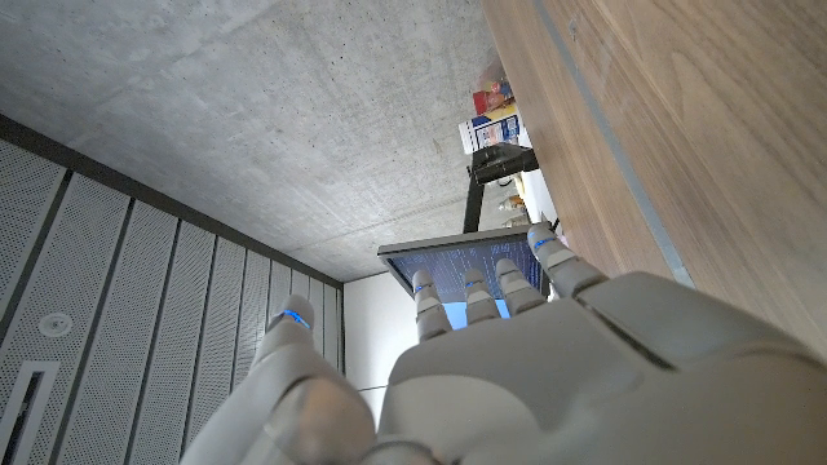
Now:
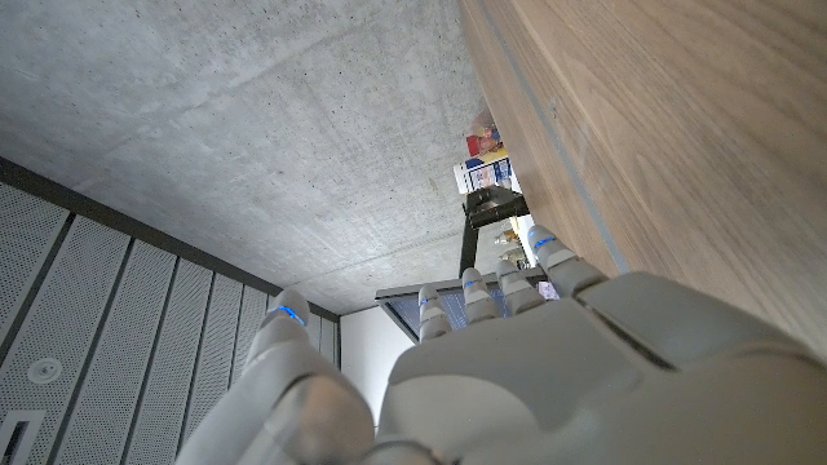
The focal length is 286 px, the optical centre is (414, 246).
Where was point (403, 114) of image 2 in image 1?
[407, 66]
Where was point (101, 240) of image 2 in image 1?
[101, 200]
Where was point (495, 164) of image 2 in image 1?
[503, 122]
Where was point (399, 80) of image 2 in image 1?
[403, 27]
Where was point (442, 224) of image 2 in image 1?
[446, 189]
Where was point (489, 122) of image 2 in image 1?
[498, 75]
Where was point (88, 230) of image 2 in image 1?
[87, 189]
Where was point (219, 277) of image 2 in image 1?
[221, 240]
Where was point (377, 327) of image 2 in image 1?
[381, 295]
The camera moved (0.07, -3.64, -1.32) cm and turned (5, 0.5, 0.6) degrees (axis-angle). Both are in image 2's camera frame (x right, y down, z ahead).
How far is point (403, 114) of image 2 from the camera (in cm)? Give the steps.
Match in image 1: (407, 66)
Lens distortion: small, but non-square pixels can throw off triangulation
Depth by eye ≈ 104.8 cm
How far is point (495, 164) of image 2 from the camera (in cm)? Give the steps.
Match in image 1: (503, 122)
Lens distortion: small, but non-square pixels can throw off triangulation
Depth by eye ≈ 101.1 cm
